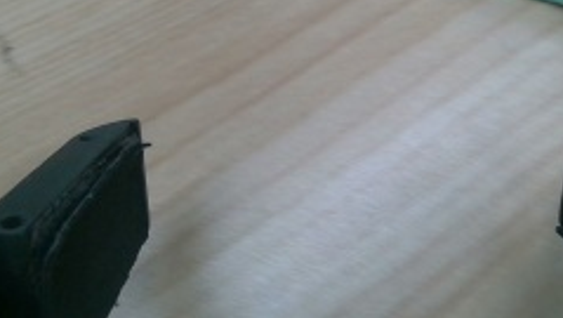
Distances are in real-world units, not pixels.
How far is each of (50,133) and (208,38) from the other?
0.151ft

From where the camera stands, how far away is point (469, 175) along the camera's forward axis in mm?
117

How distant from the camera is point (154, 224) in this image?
118 mm

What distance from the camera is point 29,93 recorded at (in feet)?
0.436

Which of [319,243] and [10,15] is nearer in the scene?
[319,243]

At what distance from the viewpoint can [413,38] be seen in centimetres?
13.2

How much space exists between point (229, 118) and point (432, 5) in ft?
0.207

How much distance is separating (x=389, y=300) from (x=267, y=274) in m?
0.026

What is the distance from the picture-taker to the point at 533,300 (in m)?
0.107

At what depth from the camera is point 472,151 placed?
0.119 metres

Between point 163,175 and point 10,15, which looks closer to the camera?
point 163,175

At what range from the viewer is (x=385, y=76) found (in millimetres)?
128

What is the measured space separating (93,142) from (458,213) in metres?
0.078

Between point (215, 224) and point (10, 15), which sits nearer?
point (215, 224)

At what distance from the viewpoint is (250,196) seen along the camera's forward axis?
11.9 cm

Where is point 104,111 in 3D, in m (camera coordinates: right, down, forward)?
(-0.044, -0.012, 0.129)

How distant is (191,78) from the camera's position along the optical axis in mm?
131

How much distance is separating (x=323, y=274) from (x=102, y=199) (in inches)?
2.06

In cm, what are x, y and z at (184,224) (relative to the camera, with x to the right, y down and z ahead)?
(-2.2, 1.5, 11.8)

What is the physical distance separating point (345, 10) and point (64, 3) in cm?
7.9

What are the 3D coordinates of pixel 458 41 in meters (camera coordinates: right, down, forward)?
(0.047, -0.031, 0.131)
